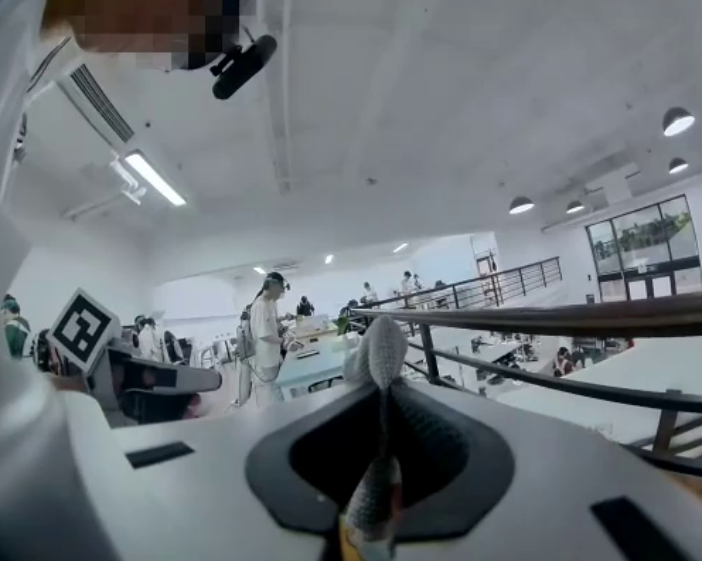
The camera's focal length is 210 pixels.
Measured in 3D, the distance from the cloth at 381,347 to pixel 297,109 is 3.0m.
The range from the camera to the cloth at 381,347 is 0.1m.
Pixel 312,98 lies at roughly 2.0m from the camera.
